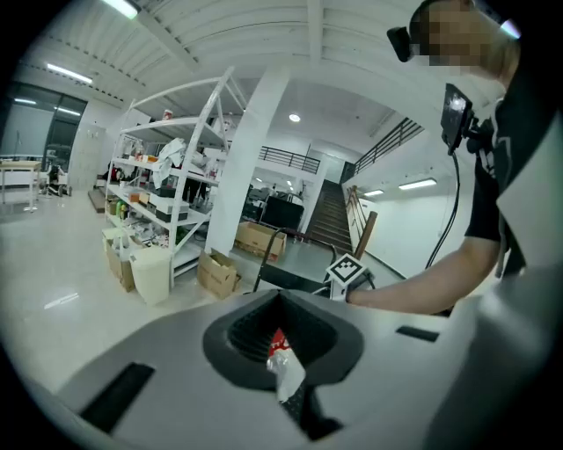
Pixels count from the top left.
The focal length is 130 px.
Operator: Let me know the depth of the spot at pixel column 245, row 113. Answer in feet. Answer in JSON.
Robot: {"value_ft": 3.7}
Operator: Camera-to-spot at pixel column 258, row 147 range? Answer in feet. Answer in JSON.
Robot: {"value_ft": 4.3}
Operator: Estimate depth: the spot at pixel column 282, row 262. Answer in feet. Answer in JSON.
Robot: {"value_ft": 5.6}
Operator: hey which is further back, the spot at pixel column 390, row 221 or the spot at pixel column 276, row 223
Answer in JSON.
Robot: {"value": "spot at pixel column 390, row 221"}
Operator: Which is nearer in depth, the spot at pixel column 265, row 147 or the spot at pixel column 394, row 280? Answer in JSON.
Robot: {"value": "spot at pixel column 394, row 280"}
